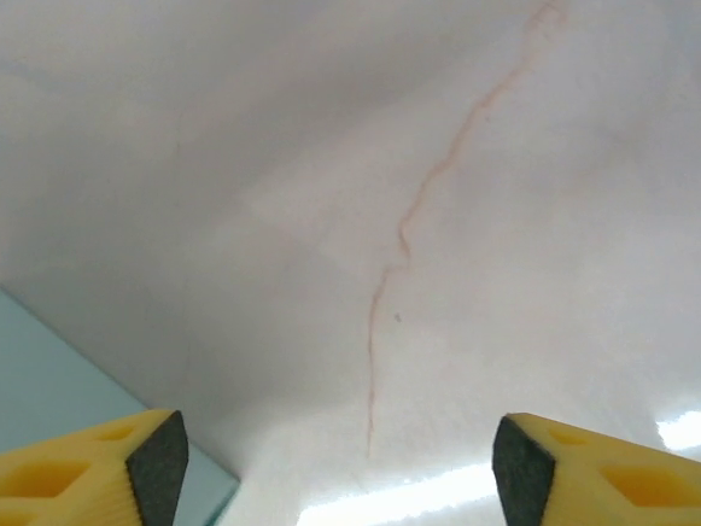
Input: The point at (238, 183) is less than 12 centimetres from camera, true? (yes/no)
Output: No.
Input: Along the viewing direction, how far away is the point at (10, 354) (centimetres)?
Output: In camera coordinates, the point at (10, 354) has a depth of 19.4 centimetres.
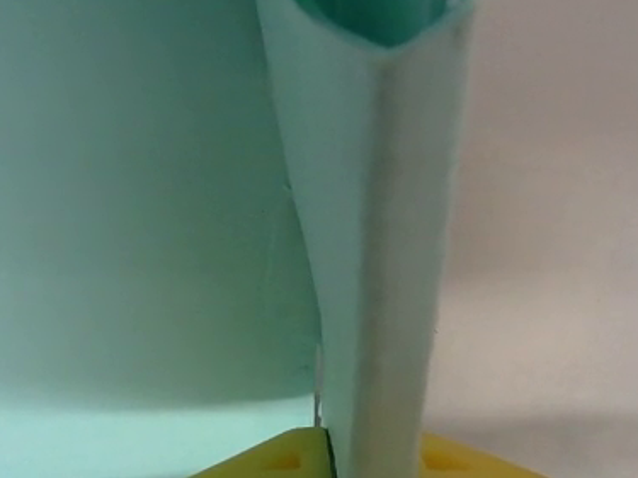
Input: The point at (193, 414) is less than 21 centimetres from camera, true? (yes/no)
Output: Yes.
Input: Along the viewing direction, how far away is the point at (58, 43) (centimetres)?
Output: In camera coordinates, the point at (58, 43) has a depth of 8.2 centimetres.
